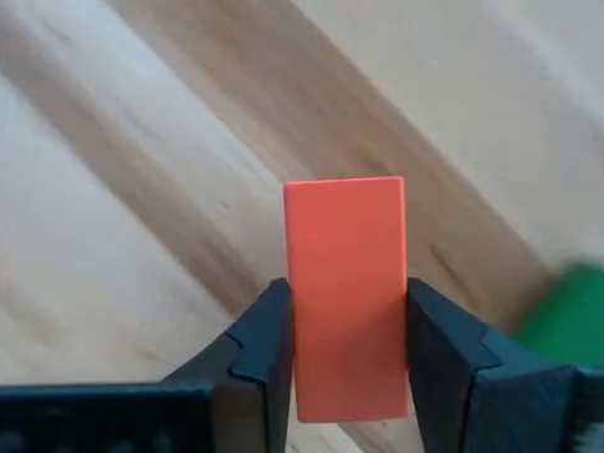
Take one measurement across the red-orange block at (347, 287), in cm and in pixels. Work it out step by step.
Real size ≈ 6.3 cm
Edges: (343, 179), (354, 421)
Apparent size = sqrt((354 - 343)^2 + (421 - 179)^2) = 242 px
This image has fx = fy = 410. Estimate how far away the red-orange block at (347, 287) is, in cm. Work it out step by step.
Depth = focal length * real size / apparent size = 410 * 6.3 / 242 = 10.7 cm
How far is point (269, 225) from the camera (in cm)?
14.0
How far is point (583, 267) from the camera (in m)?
0.13
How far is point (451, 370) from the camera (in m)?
0.07
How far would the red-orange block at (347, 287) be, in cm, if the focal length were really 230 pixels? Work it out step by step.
Depth = focal length * real size / apparent size = 230 * 6.3 / 242 = 6.0 cm
